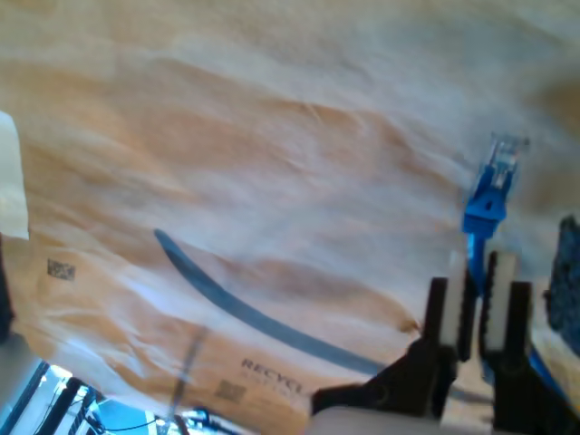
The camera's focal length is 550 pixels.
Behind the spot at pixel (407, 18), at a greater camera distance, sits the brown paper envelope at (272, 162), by 68 millimetres.
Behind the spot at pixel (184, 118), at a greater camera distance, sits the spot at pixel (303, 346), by 113 millimetres.
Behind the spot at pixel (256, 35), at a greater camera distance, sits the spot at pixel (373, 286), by 90 millimetres.
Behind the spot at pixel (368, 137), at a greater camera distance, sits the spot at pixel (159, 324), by 171 millimetres.
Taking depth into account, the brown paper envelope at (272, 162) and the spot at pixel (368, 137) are 53 millimetres apart.
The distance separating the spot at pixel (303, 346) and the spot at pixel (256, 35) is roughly 229 millimetres.
